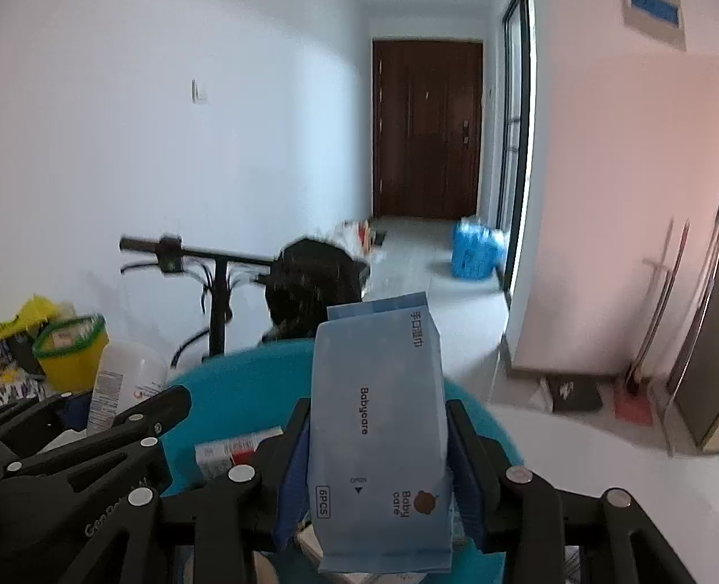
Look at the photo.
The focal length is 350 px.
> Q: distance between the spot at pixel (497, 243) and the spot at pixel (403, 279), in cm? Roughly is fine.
That's roughly 75 centimeters.
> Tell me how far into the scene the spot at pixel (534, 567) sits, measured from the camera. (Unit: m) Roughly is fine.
Estimated at 0.04 meters.
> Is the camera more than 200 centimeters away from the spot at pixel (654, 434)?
No.
